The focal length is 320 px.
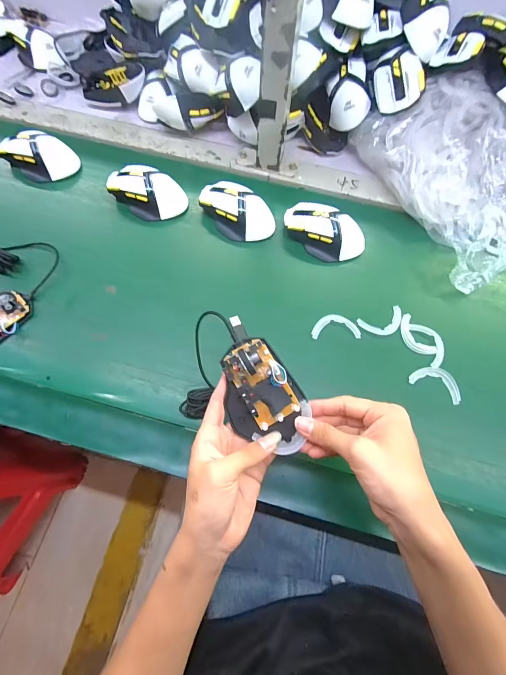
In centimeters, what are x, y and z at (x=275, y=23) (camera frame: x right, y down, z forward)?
(2.4, -34.2, 34.5)

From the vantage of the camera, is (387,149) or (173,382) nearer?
(173,382)

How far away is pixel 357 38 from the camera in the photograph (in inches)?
18.22

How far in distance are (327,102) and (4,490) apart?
3.362 ft

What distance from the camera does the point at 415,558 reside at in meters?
0.257

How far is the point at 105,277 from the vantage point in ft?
1.453

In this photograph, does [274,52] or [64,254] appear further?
[64,254]

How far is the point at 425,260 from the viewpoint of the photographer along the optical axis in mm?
462

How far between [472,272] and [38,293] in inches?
22.98

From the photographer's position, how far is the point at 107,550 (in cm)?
93.0

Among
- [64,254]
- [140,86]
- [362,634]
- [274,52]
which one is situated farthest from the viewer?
[140,86]

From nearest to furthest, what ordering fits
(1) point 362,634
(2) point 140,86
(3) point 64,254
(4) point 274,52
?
(1) point 362,634
(4) point 274,52
(3) point 64,254
(2) point 140,86

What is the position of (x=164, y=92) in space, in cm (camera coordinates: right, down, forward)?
(-14.6, -40.3, 52.2)

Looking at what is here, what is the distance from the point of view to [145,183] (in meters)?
0.449

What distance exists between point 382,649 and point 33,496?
88.1 cm

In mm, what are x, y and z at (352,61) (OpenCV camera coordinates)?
(149, -413, 475)

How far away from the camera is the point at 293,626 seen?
305 millimetres

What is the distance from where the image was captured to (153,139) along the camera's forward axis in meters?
0.533

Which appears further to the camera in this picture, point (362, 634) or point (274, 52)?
point (274, 52)

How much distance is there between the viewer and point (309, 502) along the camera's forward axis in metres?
0.344

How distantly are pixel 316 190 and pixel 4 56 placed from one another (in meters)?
0.633

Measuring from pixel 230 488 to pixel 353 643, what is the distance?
0.211 metres

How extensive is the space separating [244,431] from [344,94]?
1.640 feet
